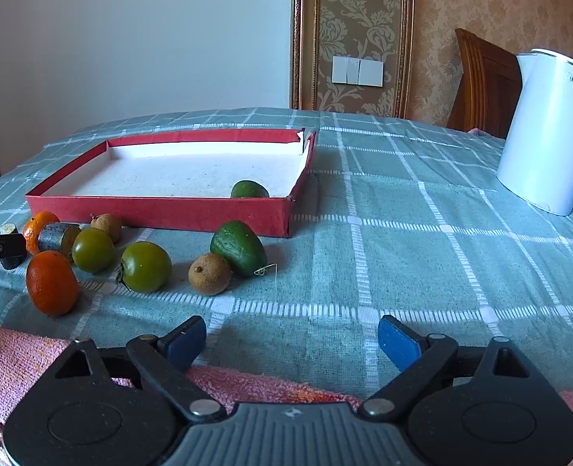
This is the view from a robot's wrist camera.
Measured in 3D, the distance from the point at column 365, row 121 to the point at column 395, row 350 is 56.6 cm.
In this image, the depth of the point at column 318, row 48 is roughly 77.2 cm.
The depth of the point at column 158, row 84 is 81.2 cm.
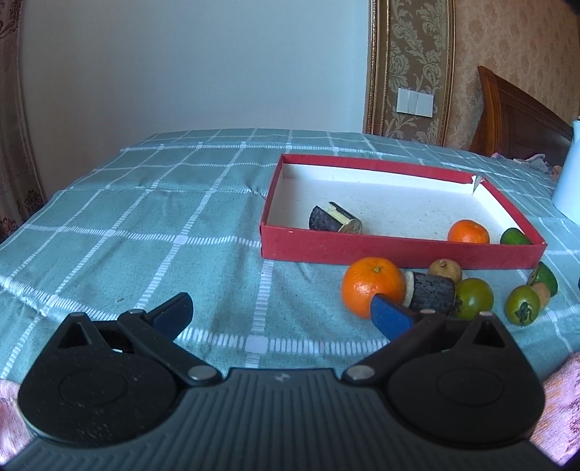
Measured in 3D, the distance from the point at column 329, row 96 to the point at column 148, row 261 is 80.8 cm.
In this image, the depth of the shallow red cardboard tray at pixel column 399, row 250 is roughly 20.2 cm.
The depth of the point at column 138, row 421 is 3.9 cm.
